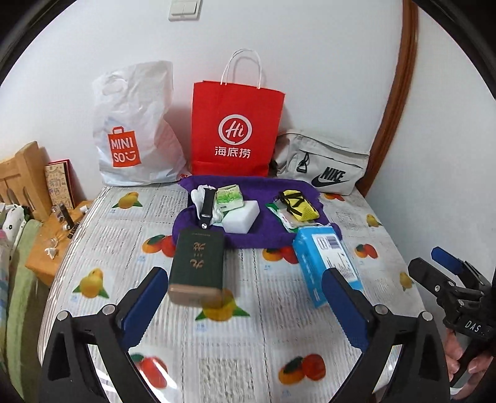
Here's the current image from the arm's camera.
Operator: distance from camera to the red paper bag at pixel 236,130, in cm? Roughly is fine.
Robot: 45cm
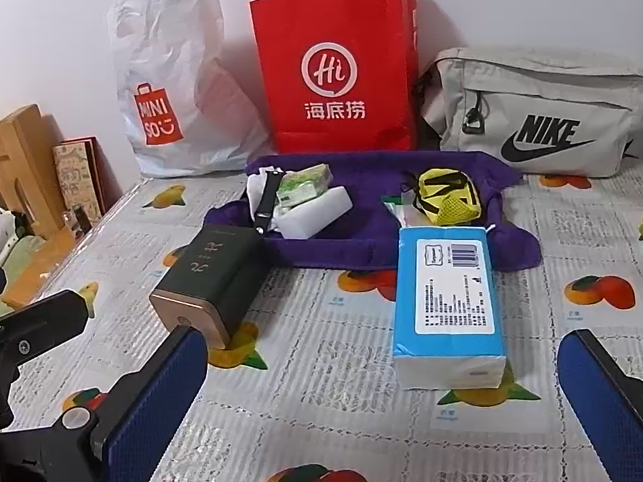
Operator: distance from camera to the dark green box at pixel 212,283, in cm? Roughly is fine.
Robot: 37cm
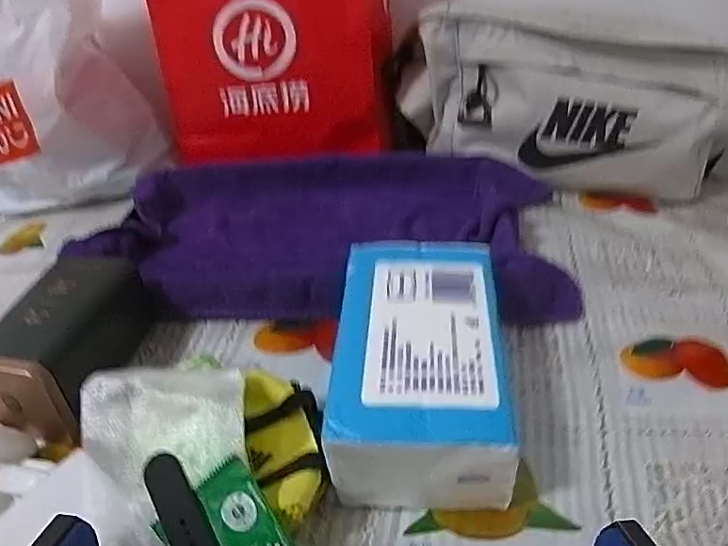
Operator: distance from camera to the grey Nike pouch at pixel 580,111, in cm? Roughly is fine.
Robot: 47cm
